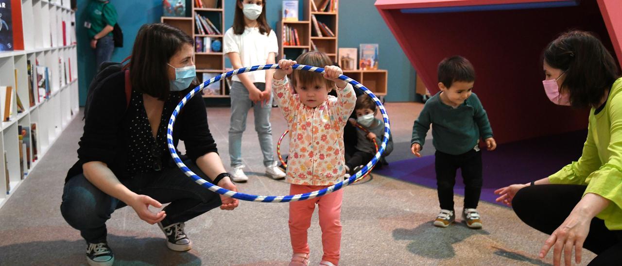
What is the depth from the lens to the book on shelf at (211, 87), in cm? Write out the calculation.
Opposite edges: (211, 72), (211, 96)
Physical span across the line of sight ≈ 33.3 cm
Apparent span = 96 − 72 = 24 px
Focal length ≈ 560 px
Distance from the camera = focal length × physical span / apparent span = 560 × 33.3 / 24 = 777.0 cm
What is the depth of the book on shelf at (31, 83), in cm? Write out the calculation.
Opposite edges: (30, 60), (33, 106)
Physical span across the line of sight ≈ 32.6 cm
Apparent span = √((33 − 30)² + (106 − 60)²) = 46 px
Distance from the camera = focal length × physical span / apparent span = 560 × 32.6 / 46 = 396.9 cm
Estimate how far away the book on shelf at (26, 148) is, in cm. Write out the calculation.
Opposite edges: (26, 126), (27, 169)
Physical span across the line of sight ≈ 28.8 cm
Apparent span = √((27 − 26)² + (169 − 126)²) = 43 px
Distance from the camera = focal length × physical span / apparent span = 560 × 28.8 / 43 = 375.1 cm
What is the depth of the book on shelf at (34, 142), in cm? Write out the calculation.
Opposite edges: (33, 123), (35, 161)
Physical span across the line of sight ≈ 28.0 cm
Apparent span = √((35 − 33)² + (161 − 123)²) = 38 px
Distance from the camera = focal length × physical span / apparent span = 560 × 28.0 / 38 = 412.6 cm
